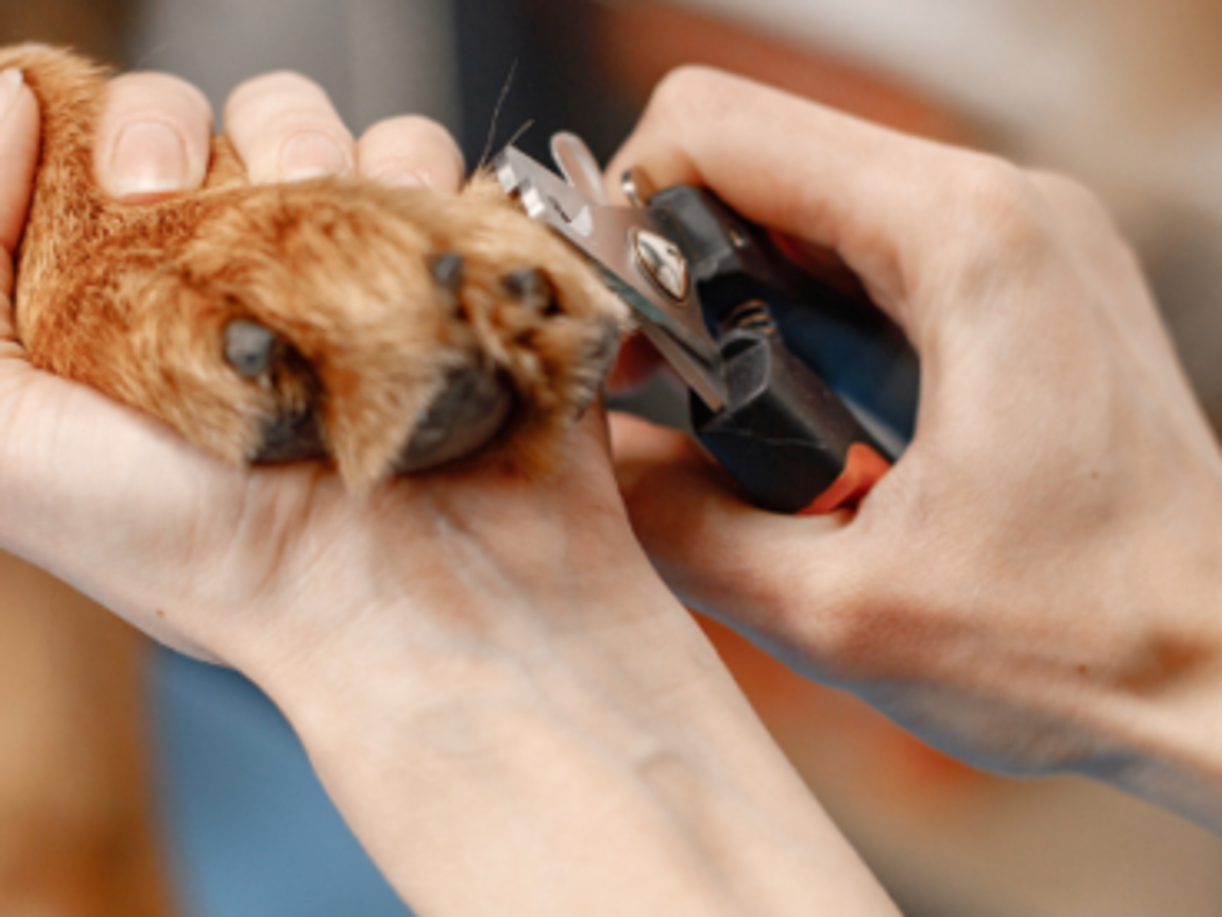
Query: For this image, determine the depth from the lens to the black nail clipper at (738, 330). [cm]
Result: Somewhere near 27.0 cm.
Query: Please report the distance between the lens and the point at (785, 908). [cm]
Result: Maybe 22.7 cm.
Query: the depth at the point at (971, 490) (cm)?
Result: The point at (971, 490) sits about 27.8 cm away.
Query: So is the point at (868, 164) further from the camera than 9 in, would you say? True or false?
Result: true
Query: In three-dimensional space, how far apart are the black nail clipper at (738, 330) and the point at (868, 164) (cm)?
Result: Just about 3.4 cm.
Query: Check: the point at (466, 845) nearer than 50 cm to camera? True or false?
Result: true
